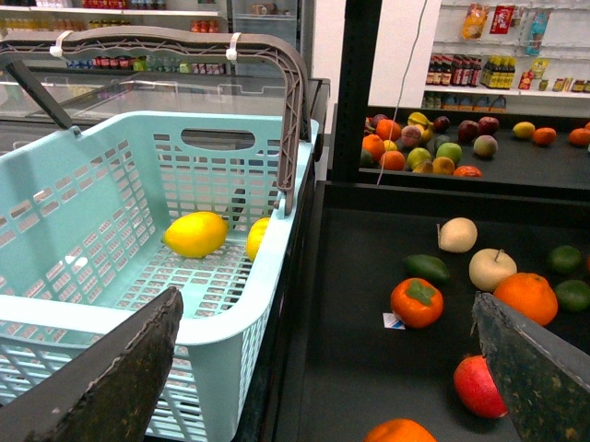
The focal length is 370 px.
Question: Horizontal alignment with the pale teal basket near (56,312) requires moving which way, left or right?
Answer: Left

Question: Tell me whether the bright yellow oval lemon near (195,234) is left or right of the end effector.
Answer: Left

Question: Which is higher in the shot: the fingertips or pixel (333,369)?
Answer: The fingertips

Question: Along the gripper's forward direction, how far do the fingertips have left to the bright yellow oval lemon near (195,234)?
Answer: 34.6 centimetres

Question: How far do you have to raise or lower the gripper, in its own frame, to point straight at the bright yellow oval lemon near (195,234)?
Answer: 18.9 centimetres down

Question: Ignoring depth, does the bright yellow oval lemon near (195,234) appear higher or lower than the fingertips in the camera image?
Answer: Higher

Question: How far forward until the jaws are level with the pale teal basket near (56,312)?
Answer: 6.2 centimetres

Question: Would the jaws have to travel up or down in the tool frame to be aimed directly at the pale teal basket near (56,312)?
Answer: Down

